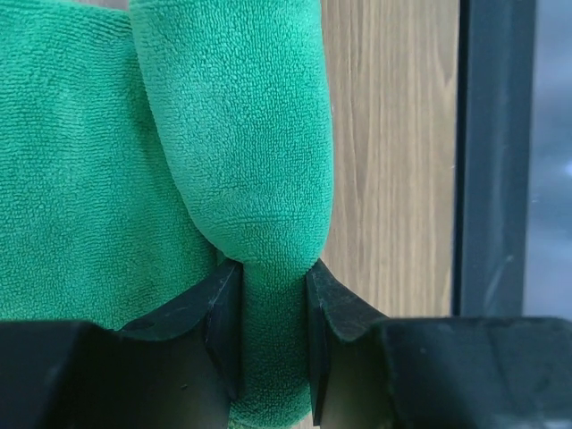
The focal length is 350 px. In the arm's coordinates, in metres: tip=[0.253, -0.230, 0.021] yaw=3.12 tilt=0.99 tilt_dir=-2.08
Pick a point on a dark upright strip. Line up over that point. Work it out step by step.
Dark upright strip: pixel (491, 152)
Going straight down, the gripper lands at: (256, 253)
Gap right in the image: about 0.246 m
Gap up in the image: about 0.064 m
Image right, in the arm's axes = (cos(yaw), sin(yaw)) = (cos(3.12), sin(3.12)) = (-1.000, 0.022)
Image up, in the arm's axes = (-sin(yaw), cos(yaw)) = (-0.022, -1.000)
Move = gap right * image right + gap up * image up = 0.246 * (-1.000, 0.022) + 0.064 * (-0.022, -1.000) = (-0.247, -0.059) m
Target = tip + move = (0.253, -0.230) + (-0.247, -0.059) = (0.006, -0.289) m
Length of the move = sqrt((-0.247)^2 + (-0.059)^2) = 0.254 m
Lined up before the move (within 0.02 m)? 0.254 >= 0.02, so no
